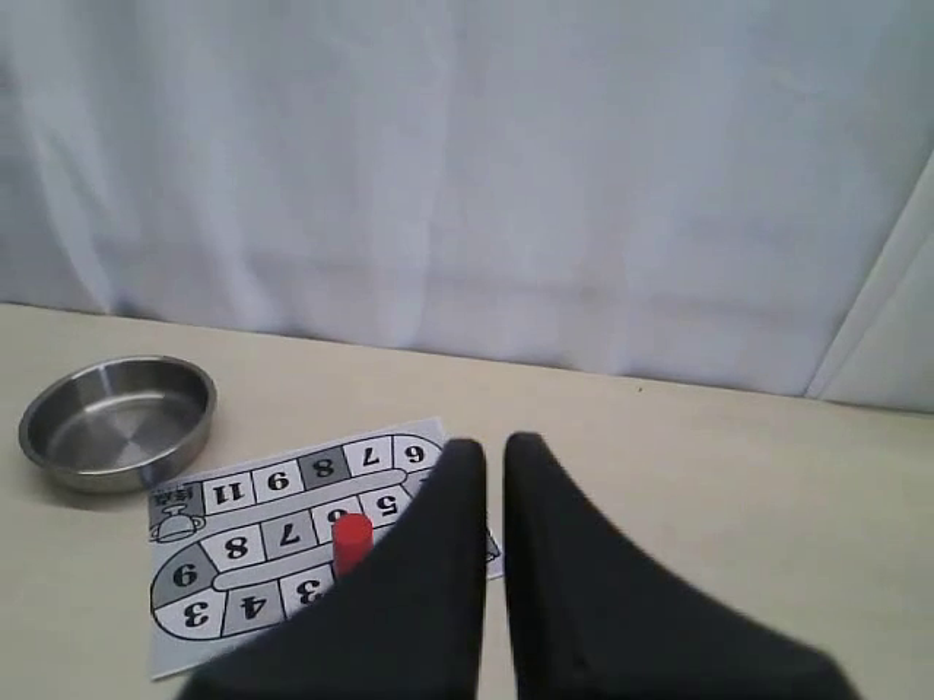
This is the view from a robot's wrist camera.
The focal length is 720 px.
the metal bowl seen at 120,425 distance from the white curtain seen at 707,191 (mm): 659
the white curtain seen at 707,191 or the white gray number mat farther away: white curtain
